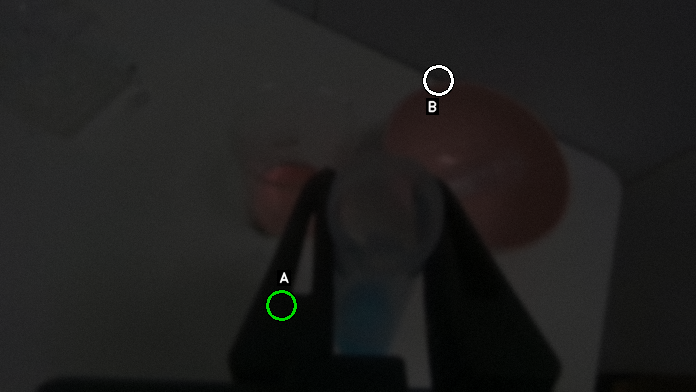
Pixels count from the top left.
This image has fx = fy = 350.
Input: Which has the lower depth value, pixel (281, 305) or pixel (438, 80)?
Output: pixel (281, 305)
